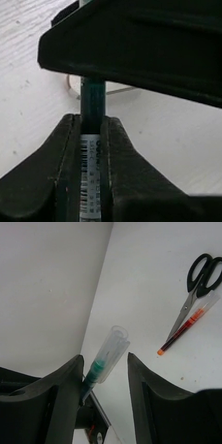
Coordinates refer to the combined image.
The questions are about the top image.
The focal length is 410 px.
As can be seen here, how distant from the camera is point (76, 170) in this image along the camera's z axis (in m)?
0.109

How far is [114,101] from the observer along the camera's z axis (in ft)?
1.120

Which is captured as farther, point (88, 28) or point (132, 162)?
point (88, 28)

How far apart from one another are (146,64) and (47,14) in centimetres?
22.1

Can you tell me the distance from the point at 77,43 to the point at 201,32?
0.041 meters

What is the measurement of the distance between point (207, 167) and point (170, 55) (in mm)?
239

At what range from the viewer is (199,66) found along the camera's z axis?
0.133m

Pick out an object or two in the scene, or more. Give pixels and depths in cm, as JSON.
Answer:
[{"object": "green pen", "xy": [91, 198], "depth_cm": 13.0}]

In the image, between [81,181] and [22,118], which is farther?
[22,118]

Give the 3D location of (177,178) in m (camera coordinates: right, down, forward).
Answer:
(0.056, 0.056, 0.347)

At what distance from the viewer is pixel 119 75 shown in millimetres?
137

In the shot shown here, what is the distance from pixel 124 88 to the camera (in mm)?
339

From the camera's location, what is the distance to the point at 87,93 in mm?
146

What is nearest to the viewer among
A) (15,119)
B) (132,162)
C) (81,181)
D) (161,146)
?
(132,162)

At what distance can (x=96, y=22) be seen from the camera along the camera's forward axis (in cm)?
13.3

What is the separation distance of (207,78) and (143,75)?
21mm

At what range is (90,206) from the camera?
130 mm

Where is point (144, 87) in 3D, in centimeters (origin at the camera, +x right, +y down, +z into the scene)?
(1.1, -0.8, 13.6)
